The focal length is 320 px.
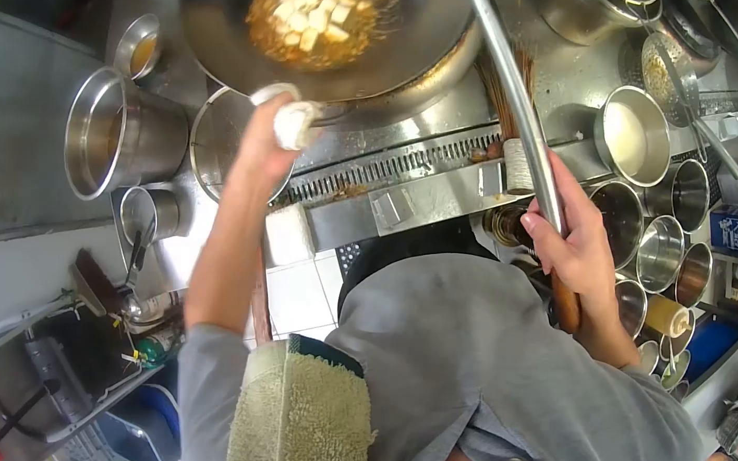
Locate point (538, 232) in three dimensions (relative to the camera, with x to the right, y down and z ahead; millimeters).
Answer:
(151, 3, 257)

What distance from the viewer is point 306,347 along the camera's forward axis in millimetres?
181

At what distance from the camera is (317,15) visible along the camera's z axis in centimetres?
42.5

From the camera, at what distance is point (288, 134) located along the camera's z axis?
0.330 m

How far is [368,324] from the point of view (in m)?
0.330

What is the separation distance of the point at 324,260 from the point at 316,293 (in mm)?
156

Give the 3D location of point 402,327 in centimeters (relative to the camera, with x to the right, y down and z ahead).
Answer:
(3.0, 8.9, 28.2)

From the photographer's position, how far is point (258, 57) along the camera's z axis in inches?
15.84

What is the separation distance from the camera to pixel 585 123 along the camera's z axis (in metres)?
0.511

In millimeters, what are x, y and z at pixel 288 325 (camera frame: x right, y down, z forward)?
(-382, 451, 1435)

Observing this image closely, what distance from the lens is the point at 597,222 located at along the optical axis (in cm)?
22.1

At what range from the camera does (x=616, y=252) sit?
51.3 centimetres

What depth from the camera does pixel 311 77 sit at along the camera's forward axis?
0.413 meters

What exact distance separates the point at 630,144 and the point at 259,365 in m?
0.719

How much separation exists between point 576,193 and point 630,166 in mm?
430

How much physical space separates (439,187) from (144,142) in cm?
54.1
